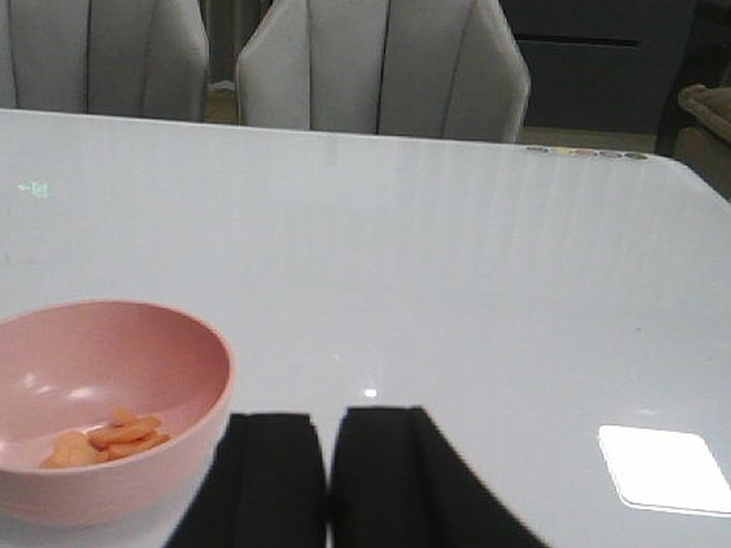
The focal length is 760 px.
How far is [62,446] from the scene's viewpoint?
1.155ft

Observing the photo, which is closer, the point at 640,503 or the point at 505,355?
the point at 640,503

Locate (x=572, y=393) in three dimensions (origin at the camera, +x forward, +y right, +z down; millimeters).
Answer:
(461, 121, 70)

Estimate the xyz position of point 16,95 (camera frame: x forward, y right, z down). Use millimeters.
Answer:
(1327, -625, -320)

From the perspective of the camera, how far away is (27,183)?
0.687 metres

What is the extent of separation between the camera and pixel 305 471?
10.2 centimetres

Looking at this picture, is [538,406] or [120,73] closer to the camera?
[538,406]

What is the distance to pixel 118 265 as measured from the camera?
0.557m

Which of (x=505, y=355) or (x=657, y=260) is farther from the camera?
(x=657, y=260)

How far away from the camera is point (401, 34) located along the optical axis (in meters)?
1.298

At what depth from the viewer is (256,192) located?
2.329 feet

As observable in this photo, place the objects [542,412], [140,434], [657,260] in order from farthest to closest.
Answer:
1. [657,260]
2. [542,412]
3. [140,434]

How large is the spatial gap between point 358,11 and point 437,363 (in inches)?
37.78

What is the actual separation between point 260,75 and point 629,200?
2.231 ft

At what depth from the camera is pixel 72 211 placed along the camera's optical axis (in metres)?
0.637

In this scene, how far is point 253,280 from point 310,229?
10.6 cm

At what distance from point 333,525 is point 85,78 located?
1.413 m

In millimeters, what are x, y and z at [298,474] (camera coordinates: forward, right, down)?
(101, -9, 26)

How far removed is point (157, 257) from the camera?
1.879ft

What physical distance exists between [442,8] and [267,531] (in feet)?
4.203

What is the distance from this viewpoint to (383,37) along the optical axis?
4.299 ft

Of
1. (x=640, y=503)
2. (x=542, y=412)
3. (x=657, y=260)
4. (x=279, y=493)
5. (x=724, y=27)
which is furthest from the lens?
(x=724, y=27)
